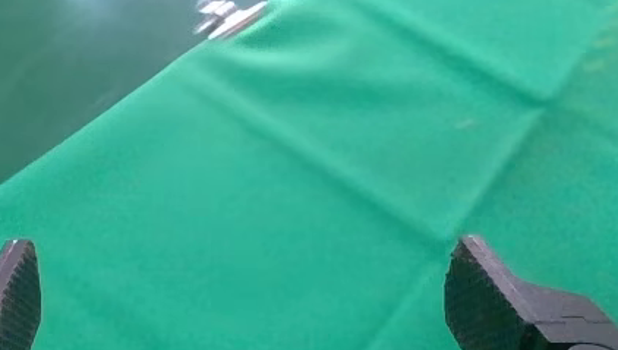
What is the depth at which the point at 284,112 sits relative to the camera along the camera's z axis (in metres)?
0.661

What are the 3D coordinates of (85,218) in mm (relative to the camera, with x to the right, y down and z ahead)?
(-188, 36, 513)

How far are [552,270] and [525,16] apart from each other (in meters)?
0.393

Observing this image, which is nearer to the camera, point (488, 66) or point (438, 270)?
point (438, 270)

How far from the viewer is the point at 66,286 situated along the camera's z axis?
0.477 meters

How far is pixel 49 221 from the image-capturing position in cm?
50.0

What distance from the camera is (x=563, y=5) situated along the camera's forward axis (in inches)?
37.09

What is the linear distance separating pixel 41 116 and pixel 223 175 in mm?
175

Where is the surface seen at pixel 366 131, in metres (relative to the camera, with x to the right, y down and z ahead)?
(0.056, -0.044, 0.680)

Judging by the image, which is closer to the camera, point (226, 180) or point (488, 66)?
point (226, 180)

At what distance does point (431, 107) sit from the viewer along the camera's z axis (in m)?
0.734

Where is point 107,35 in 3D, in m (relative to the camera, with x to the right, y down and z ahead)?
(-0.209, -0.144, 0.646)

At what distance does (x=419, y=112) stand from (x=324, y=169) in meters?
0.151

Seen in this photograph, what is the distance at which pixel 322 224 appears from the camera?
589 millimetres

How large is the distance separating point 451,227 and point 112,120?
0.338 m

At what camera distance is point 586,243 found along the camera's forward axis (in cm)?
67.7

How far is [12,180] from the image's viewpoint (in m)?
0.506

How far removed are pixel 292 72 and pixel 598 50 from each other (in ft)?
1.421

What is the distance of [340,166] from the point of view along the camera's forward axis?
0.640 meters

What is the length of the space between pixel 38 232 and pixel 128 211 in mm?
77

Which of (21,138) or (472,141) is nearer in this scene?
(21,138)
